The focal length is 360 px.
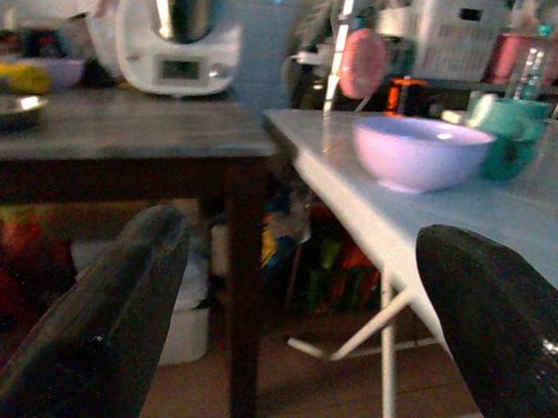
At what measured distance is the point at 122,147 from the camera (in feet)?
1.59

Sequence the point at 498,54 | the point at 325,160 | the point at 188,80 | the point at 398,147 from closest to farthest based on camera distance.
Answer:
the point at 398,147
the point at 325,160
the point at 188,80
the point at 498,54

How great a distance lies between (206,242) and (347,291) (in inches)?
19.30

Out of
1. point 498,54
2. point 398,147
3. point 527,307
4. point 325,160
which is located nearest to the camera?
point 527,307

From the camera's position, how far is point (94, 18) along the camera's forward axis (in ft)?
3.02

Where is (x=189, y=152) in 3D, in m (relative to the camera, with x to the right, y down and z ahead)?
(-0.127, -0.080, 0.500)

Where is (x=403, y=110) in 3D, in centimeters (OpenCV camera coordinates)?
(28.4, -22.7, 80.4)

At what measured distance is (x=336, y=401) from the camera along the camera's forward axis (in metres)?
0.94

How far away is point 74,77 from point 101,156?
0.55 m

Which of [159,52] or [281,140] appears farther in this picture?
[159,52]

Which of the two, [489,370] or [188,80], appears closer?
[489,370]

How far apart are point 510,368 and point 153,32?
37.61 inches

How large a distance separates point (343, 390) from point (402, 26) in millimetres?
968

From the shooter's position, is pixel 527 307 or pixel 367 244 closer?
pixel 527 307

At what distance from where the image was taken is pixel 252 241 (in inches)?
24.17

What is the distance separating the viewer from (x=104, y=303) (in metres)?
0.06

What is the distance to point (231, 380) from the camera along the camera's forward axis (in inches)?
30.44

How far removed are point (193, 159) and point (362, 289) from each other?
2.750ft

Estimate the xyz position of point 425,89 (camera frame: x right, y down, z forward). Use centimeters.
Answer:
(33.2, -27.3, 79.9)

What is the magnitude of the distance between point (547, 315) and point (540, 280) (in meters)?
0.01

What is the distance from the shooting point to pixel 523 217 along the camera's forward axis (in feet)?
1.17

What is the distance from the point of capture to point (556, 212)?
37.5 centimetres

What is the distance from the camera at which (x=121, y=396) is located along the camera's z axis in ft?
0.21
